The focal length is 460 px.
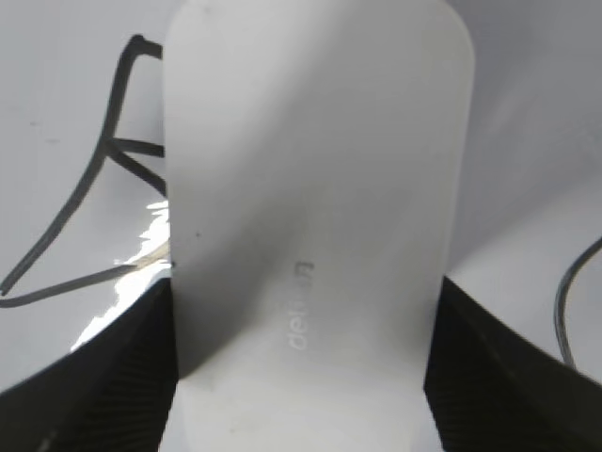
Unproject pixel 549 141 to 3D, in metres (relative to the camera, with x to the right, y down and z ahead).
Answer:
(0.071, -0.019, 0.133)

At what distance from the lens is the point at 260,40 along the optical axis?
0.087 metres

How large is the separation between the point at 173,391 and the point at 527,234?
11.1 cm

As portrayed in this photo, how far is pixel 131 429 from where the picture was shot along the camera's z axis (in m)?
0.083

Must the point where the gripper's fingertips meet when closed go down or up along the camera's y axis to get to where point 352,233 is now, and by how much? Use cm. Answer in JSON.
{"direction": "up", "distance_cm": 2.0}

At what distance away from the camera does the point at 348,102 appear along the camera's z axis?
8.9 centimetres

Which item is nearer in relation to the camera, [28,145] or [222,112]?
[222,112]

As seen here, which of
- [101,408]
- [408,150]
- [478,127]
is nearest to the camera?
[101,408]

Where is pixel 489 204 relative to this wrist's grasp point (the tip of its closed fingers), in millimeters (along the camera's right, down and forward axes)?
(58, -27, 20)

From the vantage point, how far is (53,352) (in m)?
0.171

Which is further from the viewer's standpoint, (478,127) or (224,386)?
(478,127)

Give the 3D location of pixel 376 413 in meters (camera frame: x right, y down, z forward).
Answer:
(0.018, 0.049, 0.112)

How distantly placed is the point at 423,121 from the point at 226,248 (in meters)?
0.048

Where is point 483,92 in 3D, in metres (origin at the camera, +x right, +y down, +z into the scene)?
(0.050, -0.032, 0.130)

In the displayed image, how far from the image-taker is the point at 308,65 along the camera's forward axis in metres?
0.088

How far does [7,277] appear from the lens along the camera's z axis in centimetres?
16.1

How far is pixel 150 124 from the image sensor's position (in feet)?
0.457

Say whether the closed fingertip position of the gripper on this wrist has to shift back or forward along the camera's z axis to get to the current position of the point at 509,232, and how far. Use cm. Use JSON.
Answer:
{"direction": "forward", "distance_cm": 2.2}

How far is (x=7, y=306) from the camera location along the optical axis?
0.166 meters

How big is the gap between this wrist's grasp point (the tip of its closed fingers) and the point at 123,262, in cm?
6.9

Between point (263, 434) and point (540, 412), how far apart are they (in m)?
0.071

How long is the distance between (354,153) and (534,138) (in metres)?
0.070

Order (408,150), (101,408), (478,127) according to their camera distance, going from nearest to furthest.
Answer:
(101,408) → (408,150) → (478,127)

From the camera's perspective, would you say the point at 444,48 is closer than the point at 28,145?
Yes

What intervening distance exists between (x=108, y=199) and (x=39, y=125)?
0.096 feet

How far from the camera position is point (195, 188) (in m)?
0.095

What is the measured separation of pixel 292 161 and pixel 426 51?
0.107ft
